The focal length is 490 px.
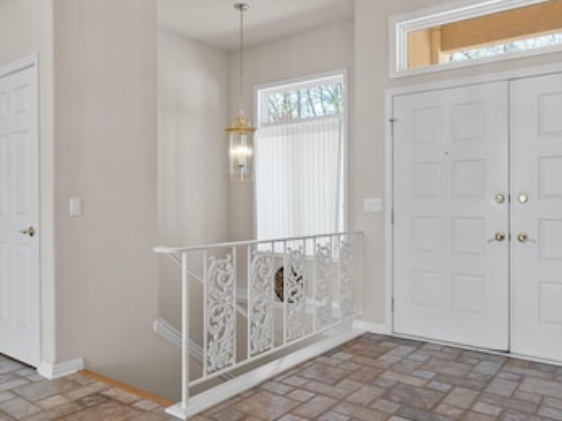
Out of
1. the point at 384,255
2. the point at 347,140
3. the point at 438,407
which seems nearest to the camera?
the point at 438,407

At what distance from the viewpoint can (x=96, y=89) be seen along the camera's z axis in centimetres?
363

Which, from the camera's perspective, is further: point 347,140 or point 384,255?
point 347,140

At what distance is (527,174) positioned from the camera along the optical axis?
12.2 feet

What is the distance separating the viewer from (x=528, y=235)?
12.1 ft

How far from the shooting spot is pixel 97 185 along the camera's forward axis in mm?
3651

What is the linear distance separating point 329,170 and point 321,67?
3.96ft

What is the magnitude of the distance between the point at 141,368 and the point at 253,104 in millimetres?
3622

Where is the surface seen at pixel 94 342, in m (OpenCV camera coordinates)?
(-1.36, 0.96, 3.62)

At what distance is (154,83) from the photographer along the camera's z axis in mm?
4042

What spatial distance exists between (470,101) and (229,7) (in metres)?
2.65

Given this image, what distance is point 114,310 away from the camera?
3756 millimetres

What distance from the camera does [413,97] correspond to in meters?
4.22

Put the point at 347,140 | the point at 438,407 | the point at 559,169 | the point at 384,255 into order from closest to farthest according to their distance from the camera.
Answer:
the point at 438,407 → the point at 559,169 → the point at 384,255 → the point at 347,140

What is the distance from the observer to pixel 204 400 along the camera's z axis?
9.38ft

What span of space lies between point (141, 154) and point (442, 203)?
8.16 feet

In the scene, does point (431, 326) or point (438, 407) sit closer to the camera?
point (438, 407)

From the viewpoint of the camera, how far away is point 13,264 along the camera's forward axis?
12.1ft

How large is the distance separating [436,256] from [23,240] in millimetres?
3210

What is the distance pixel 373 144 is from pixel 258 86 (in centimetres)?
233

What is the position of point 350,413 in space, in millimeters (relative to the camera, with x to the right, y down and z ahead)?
(393, 1142, 2772)

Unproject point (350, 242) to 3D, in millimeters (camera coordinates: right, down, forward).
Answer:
(633, 286, 4467)

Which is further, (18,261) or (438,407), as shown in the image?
(18,261)
